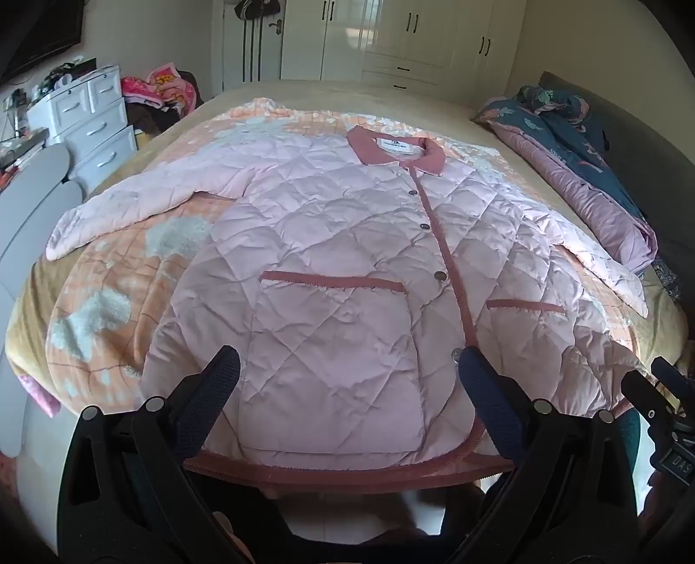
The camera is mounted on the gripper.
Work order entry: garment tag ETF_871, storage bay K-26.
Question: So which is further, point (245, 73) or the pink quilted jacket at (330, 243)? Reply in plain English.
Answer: Out of point (245, 73) and the pink quilted jacket at (330, 243), the one further from the camera is point (245, 73).

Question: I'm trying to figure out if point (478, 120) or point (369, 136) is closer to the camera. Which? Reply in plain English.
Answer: Comparing point (478, 120) and point (369, 136), the smaller distance from the camera belongs to point (369, 136).

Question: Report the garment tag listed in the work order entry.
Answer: The garment tag is ETF_871.

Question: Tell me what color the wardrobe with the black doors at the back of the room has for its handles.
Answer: The wardrobe doors are white, not black, and their handles are dark.

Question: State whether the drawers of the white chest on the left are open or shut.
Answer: They are shut.

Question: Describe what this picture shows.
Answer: A pale pink quilted garment with darker pink trim is spread out on a bed in a bedroom, with two dark gripper devices in the foreground.

